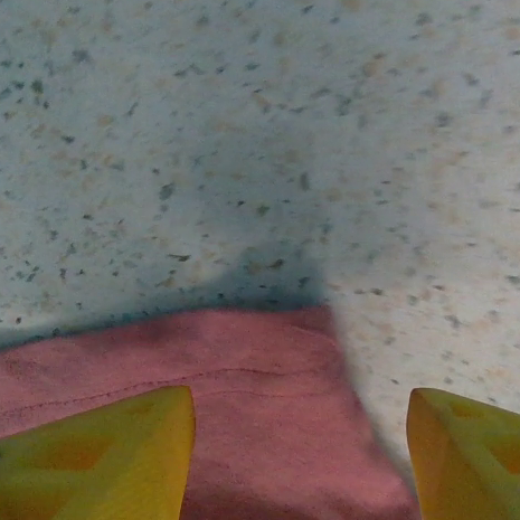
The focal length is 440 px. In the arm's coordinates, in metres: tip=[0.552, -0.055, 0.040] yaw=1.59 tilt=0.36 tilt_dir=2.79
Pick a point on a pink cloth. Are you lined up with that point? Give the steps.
Pink cloth: pixel (285, 447)
Where the gripper would land: (290, 371)
Gap right in the image ~ 0.000 m
Gap up in the image ~ -0.023 m
Image right, in the arm's axes = (cos(yaw), sin(yaw)) = (cos(1.59), sin(1.59)) = (-0.019, 1.000)
Image up, in the arm's axes = (-sin(yaw), cos(yaw)) = (-1.000, -0.019)
Move = gap right * image right + gap up * image up = 0.000 * (-0.019, 1.000) + (-0.023) * (-1.000, -0.019) = (0.023, 0.000) m
Target = tip + move = (0.552, -0.055) + (0.023, 0.000) = (0.575, -0.055) m
Length of the move = sqrt(0.023**2 + 0.000**2) = 0.023 m
Lined up (within 0.02 m)? 0.023 >= 0.02, so no
